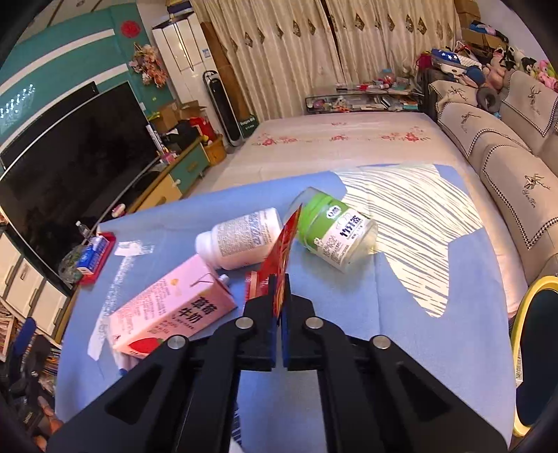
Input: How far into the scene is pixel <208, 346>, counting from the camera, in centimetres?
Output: Around 6.3 centimetres.
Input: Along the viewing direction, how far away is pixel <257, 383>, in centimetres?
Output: Looks like 13.4 centimetres.
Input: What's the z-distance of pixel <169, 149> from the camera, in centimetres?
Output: I'd say 167.2 centimetres.
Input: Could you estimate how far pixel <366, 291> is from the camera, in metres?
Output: I'd say 0.163 metres.
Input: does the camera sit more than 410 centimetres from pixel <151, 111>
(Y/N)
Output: N
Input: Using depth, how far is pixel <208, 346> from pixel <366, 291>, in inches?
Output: It's about 5.6 inches.
